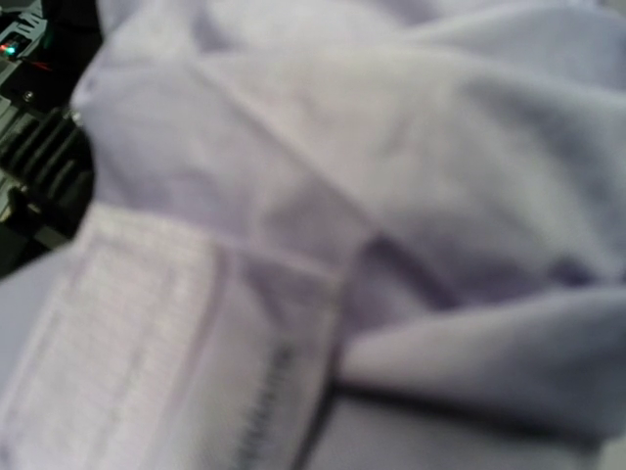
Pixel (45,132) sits 131 millimeters from the camera.
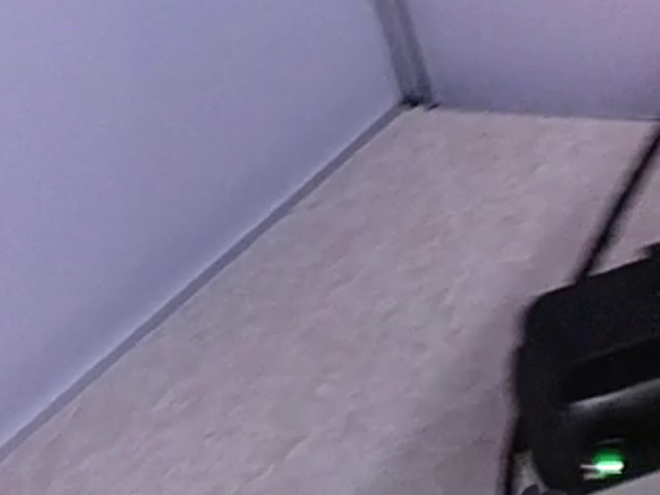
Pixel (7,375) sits 593 millimeters from the camera.
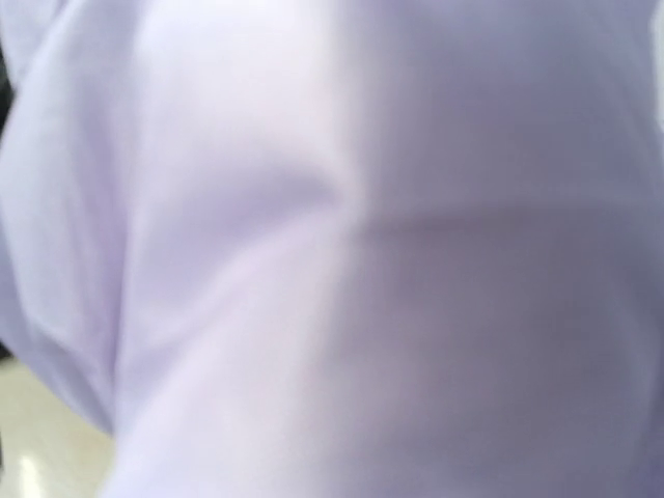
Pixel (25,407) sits 458 millimeters from the camera.
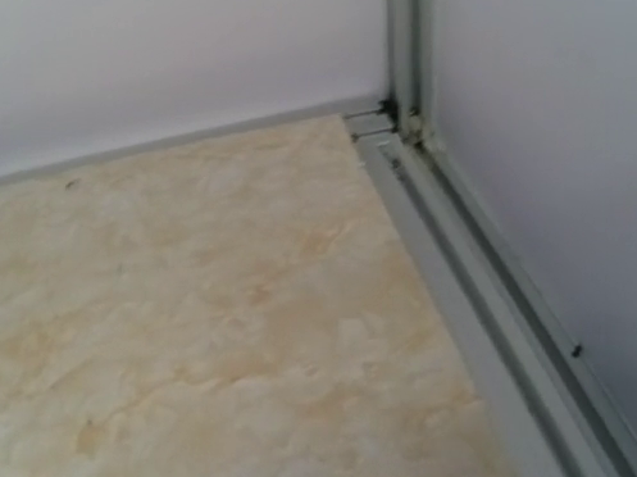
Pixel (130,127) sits 498 millimeters from the camera.
